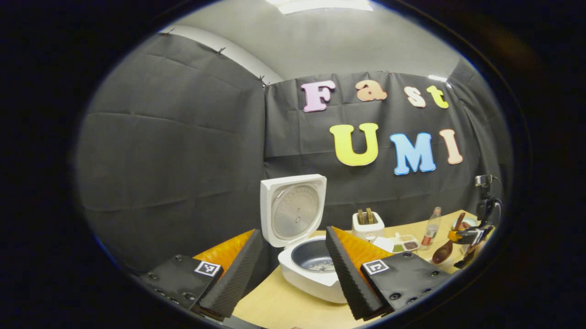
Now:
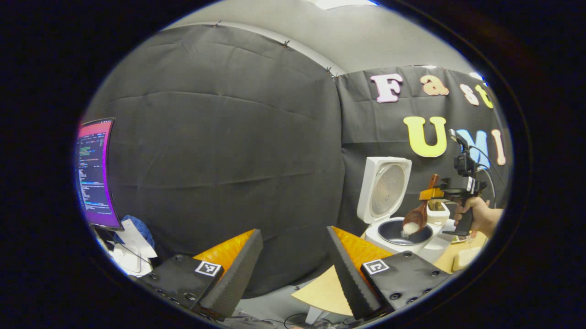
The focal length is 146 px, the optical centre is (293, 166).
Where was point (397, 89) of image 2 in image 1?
[327, 97]
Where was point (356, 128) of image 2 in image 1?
[279, 140]
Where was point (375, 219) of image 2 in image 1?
[288, 242]
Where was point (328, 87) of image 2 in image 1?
[255, 97]
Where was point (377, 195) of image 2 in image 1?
[283, 219]
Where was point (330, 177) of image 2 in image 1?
[252, 193]
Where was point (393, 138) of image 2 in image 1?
[317, 149]
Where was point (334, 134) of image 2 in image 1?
[255, 148]
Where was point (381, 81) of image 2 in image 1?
[311, 89]
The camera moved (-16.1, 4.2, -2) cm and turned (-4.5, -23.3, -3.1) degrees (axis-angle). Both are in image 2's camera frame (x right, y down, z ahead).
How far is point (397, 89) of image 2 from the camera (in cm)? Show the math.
Match in image 1: (327, 97)
Lens distortion: too large to triangulate
Depth ≈ 82.4 cm
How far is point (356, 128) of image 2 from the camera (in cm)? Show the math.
Match in image 1: (279, 140)
Lens distortion: too large to triangulate
Depth ≈ 109.8 cm
